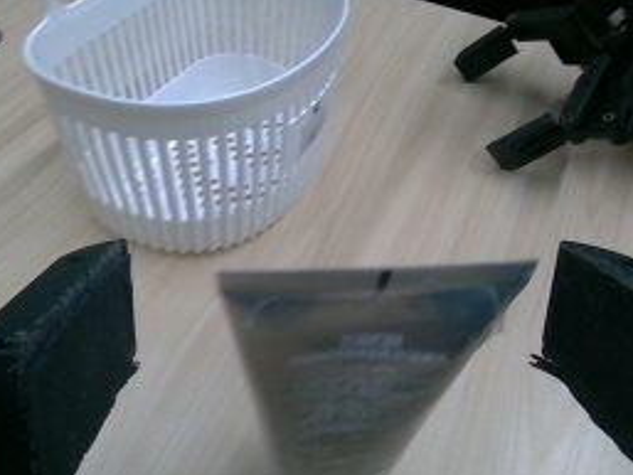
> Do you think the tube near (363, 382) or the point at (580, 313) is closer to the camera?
The point at (580, 313) is closer.
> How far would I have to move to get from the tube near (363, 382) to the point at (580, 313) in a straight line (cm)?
About 5 cm.
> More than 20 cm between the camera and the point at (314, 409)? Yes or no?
no
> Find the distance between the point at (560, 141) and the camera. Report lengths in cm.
I'd estimate 32 cm.
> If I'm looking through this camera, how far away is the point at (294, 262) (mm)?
Close to 281 mm.
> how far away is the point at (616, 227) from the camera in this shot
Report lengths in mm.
I'd say 319 mm.
